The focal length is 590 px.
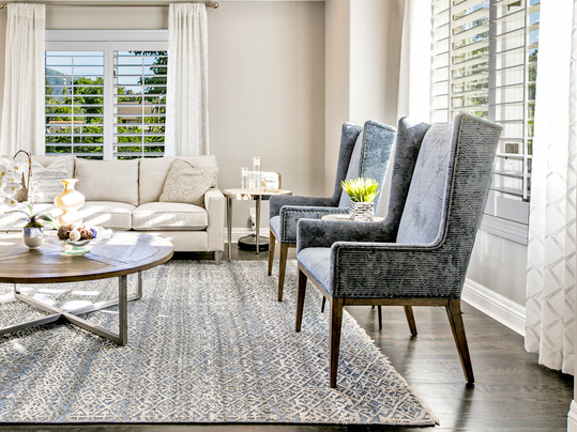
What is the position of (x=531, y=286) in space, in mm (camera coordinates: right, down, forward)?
(1133, 329, 3030)

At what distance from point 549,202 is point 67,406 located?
2.26 m

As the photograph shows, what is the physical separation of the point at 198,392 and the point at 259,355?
503 millimetres

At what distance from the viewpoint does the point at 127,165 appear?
5.44 metres

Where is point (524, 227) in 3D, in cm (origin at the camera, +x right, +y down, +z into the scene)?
(125, 6, 343)

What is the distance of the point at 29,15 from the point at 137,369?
4361 millimetres

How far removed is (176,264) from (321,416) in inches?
110

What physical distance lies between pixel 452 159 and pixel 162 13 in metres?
4.17

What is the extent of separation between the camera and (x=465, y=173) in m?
2.48

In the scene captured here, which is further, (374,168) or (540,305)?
(374,168)

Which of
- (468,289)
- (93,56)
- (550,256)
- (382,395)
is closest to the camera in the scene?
(382,395)

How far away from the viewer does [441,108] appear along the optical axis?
4356 mm

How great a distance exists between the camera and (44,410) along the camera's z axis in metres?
2.07

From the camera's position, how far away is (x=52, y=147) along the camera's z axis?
18.6 feet

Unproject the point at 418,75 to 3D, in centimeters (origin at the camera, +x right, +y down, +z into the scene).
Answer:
(91, -103, 442)

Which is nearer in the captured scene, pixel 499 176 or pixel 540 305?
pixel 540 305

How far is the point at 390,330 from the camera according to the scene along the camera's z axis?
327 cm

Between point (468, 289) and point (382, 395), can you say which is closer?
point (382, 395)

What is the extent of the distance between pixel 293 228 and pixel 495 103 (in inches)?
53.6

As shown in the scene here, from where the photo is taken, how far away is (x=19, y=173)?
410 cm

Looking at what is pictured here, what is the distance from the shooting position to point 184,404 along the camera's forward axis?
2194 millimetres

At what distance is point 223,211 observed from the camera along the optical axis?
16.0 feet

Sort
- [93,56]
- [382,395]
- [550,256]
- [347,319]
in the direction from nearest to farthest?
[382,395] → [550,256] → [347,319] → [93,56]
